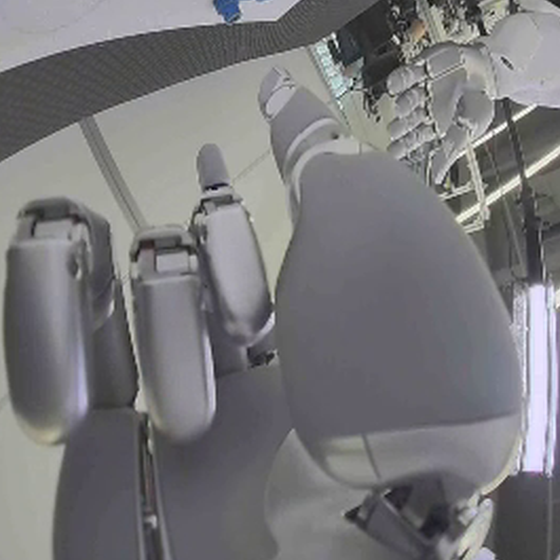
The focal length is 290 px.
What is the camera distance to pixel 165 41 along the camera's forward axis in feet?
0.702

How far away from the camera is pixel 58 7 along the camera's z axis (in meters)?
0.092

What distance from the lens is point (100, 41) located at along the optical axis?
147mm

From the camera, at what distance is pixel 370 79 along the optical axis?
5.595 feet

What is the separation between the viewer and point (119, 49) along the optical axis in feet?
0.575

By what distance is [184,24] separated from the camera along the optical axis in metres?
0.200

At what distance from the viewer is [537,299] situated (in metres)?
0.545

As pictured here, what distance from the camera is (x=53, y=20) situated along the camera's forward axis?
9.8cm

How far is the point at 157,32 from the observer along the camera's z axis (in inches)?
7.46
